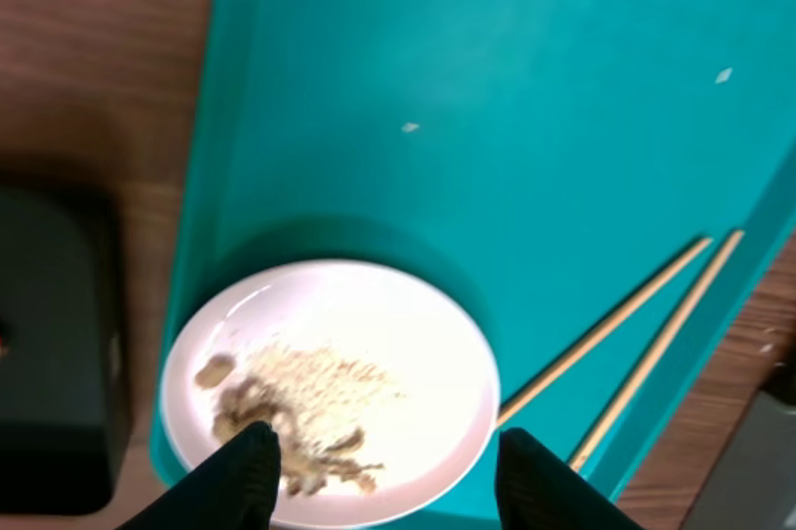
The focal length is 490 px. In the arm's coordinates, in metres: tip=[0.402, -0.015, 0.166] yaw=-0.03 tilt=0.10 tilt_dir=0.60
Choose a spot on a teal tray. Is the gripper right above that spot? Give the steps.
Teal tray: pixel (585, 156)
Where the gripper would land: (361, 212)
Offset right in the picture ~ 0.113 m
Offset up in the picture ~ 0.027 m
Picture right, in the arm's axes = (cos(yaw), sin(yaw)) = (cos(-0.03), sin(-0.03)) = (1.000, -0.030)
Picture up, in the arm's axes = (-sin(yaw), cos(yaw)) = (0.030, 1.000)
Move = offset right * picture right + offset up * picture up = 0.113 * (1.000, -0.030) + 0.027 * (0.030, 1.000) = (0.114, 0.024) m
Target = tip + move = (0.402, -0.015) + (0.114, 0.024) = (0.516, 0.009) m
Length of the move = sqrt(0.114**2 + 0.024**2) = 0.116 m
Lined up (within 0.02 m)? 0.116 >= 0.02, so no
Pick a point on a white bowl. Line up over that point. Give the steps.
White bowl: pixel (349, 307)
Where the gripper would land: (361, 212)
Offset right in the picture ~ -0.006 m
Offset up in the picture ~ -0.050 m
Picture right, in the arm's axes = (cos(yaw), sin(yaw)) = (cos(-0.03), sin(-0.03)) = (1.000, -0.030)
Picture up, in the arm's axes = (-sin(yaw), cos(yaw)) = (0.030, 1.000)
Move = offset right * picture right + offset up * picture up = -0.006 * (1.000, -0.030) + (-0.050) * (0.030, 1.000) = (-0.007, -0.050) m
Target = tip + move = (0.402, -0.015) + (-0.007, -0.050) = (0.395, -0.065) m
Length of the move = sqrt((-0.007)**2 + (-0.050)**2) = 0.050 m
Lined up already (within 0.02 m)? 0.050 >= 0.02, so no
